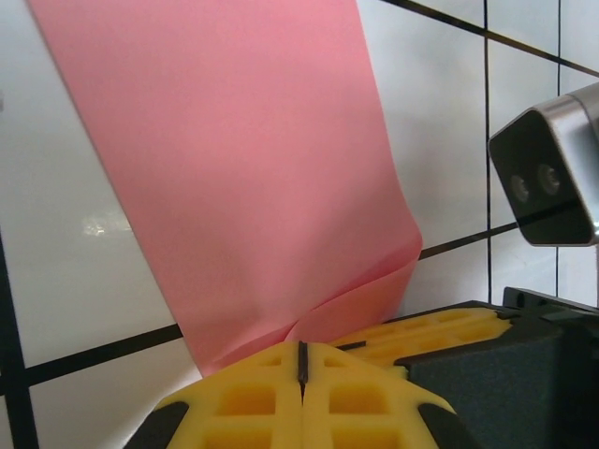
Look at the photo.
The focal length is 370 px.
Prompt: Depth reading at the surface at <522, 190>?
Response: 12.0 cm

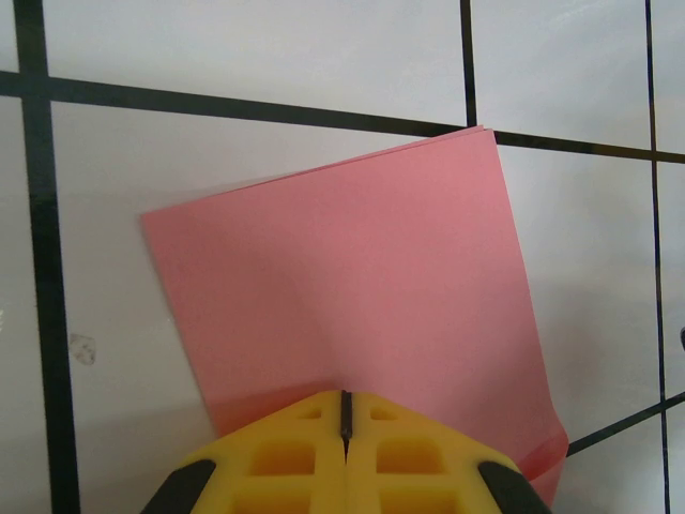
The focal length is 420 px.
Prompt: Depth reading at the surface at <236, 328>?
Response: 8.5 cm

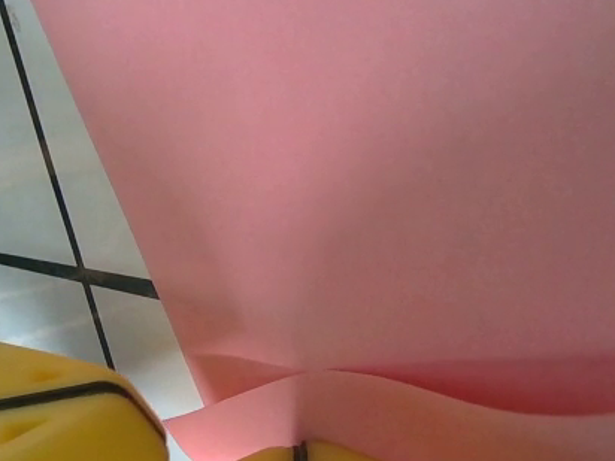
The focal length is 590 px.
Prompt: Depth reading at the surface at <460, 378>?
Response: 6.7 cm

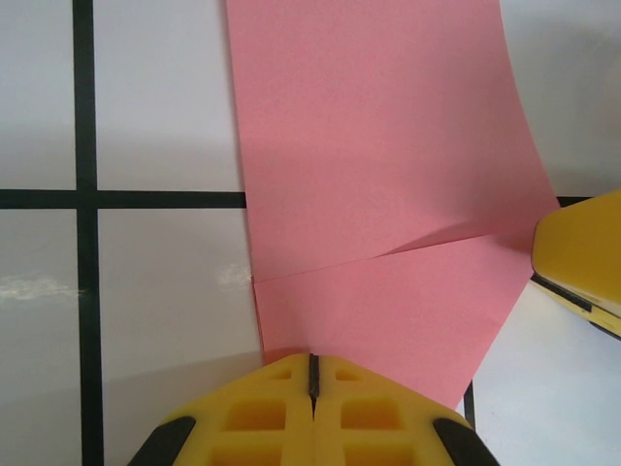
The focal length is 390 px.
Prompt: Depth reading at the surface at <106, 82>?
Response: 8.4 cm

